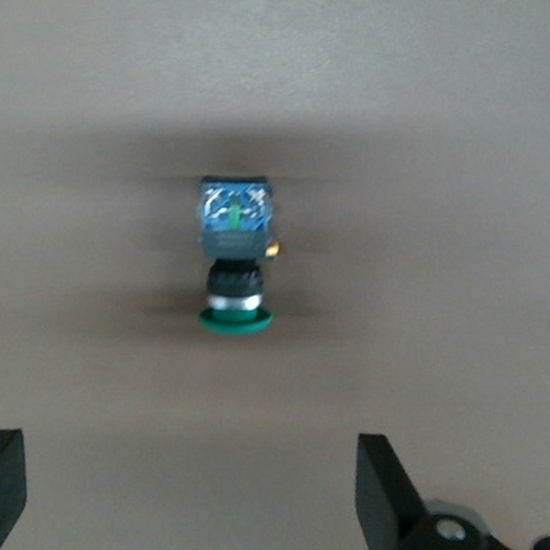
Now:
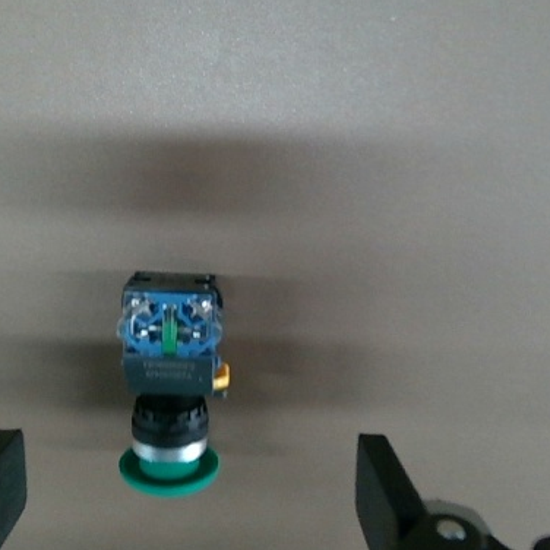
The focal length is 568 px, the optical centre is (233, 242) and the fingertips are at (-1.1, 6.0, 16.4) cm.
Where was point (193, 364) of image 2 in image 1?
[252, 236]
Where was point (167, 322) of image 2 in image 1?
[233, 205]
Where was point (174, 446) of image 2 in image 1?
[239, 297]
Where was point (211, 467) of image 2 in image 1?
[265, 315]
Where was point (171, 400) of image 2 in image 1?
[237, 263]
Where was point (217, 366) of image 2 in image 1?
[269, 240]
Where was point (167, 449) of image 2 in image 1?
[234, 299]
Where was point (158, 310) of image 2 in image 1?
[226, 196]
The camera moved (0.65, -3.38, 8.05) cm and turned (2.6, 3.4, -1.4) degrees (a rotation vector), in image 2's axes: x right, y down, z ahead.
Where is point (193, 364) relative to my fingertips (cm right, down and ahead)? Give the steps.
Same point in image 1: (252, 236)
Lens distortion: small
Without the rotation = (252, 236) rotated by (-2.6, -3.4, 1.4) degrees = (218, 262)
Shift in y = 262 - 364 = -102 px
Pixels from centre = 262 - 242 = 20 px
Depth = (focal length * move down - pixels from centre * move ahead) / shift = (568 * (-3.38) - 20 * 8.05) / (-102) = (-1919.84 - 161) / (-102) = -2080.84 / (-102) = 20.4 cm
Right of the camera = (x - centre x) * depth / focal length = (193 - 233) * 20.4 / 568 = -1.4 cm
Down from the camera = (y - centre y) * depth / focal length = (364 - 242) * 20.4 / 568 = 4.4 cm
Offset = (right, down, depth) - fingertips = (-1.4, 4.4, 20.4) - (-1.1, 6.0, 16.4) = (-0.3, -1.6, 4.0) cm
Between the fingers? no
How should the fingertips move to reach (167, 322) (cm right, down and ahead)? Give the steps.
Same point in image 1: (233, 205)
Lens distortion: small
Without the rotation = (233, 205) rotated by (-2.6, -3.4, 1.4) degrees = (200, 230)
Shift in y = 230 - 322 = -92 px
Pixels from centre = 230 - 242 = -12 px
Depth = (focal length * move down - pixels from centre * move ahead) / shift = (568 * (-3.38) - (-12) * 8.05) / (-92) = (-1919.84 - (-96.6)) / (-92) = -1823.24 / (-92) = 19.8 cm
Right of the camera = (x - centre x) * depth / focal length = (167 - 233) * 19.8 / 568 = -2.3 cm
Down from the camera = (y - centre y) * depth / focal length = (322 - 242) * 19.8 / 568 = 2.8 cm
Offset = (right, down, depth) - fingertips = (-2.3, 2.8, 19.8) - (-1.1, 6.0, 16.4) = (-1.2, -3.2, 3.4) cm
Between the fingers? no
